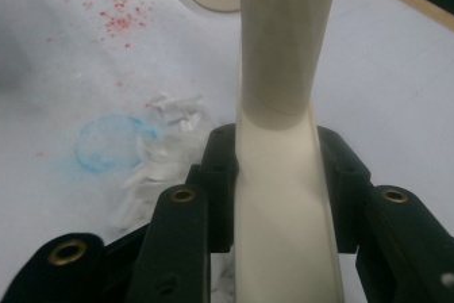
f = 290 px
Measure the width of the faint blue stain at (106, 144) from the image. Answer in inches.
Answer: I'd put it at 1.9 inches.
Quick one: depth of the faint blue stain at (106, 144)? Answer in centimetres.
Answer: Its depth is about 18.3 centimetres.
